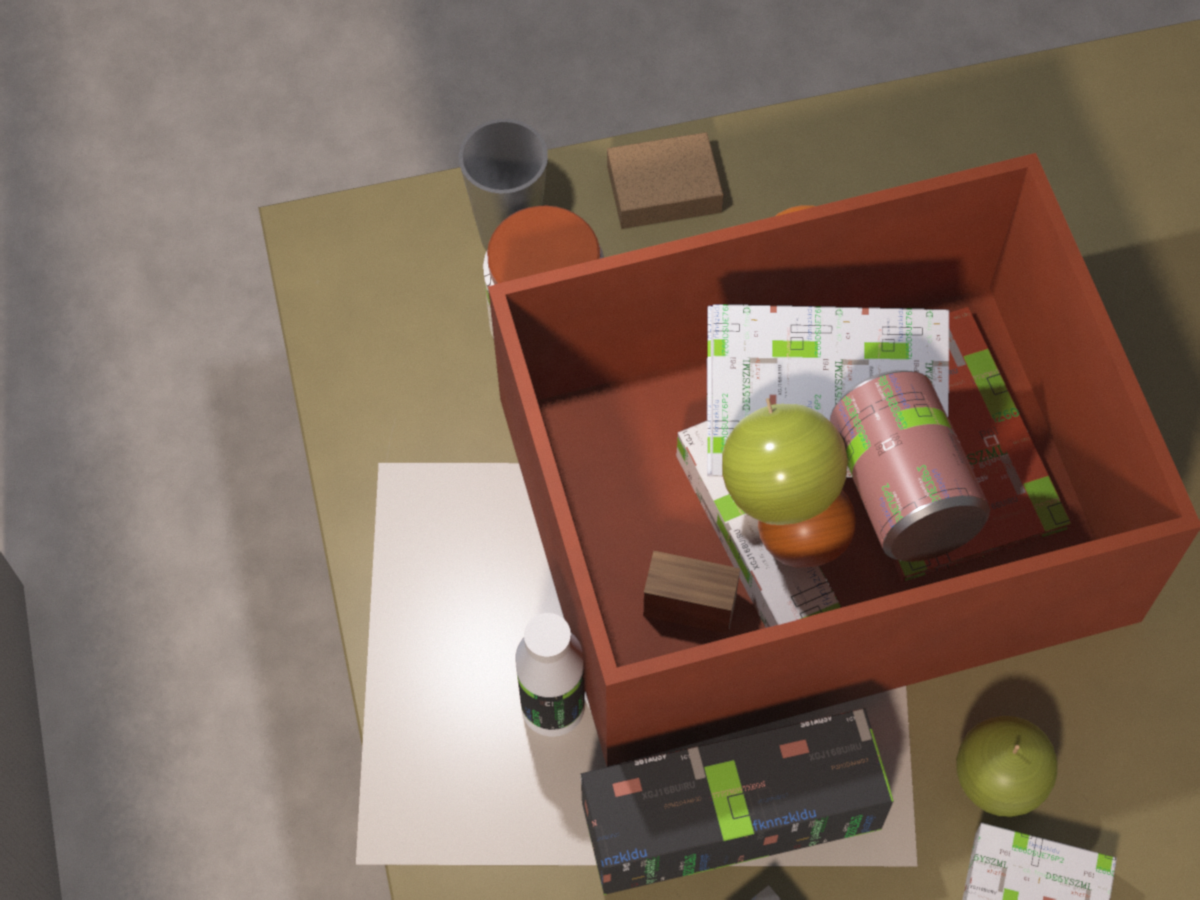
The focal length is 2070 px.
What is the depth value of the block at (690, 592) in m? Just the number. -> 1.45
Could you tell me how far apart the block at (690, 592) and the box at (735, 800) really are in m? Just the number. -> 0.16
Estimate the distance from the camera to the box at (735, 800). I need it in m. Just the number. -> 1.36
How far from the camera would you say the cup at (502, 167) is in m? Just the number. -> 1.59
What's the distance to the bottle at (550, 676) from the camera position in m? Just the number. -> 1.36
Give an estimate of the distance between the bottle at (550, 676) and the cup at (502, 167). I need it in m. Just the number. -> 0.44
How far away does point (38, 734) sit from the point where this was shot in m? Just the number. -> 2.09
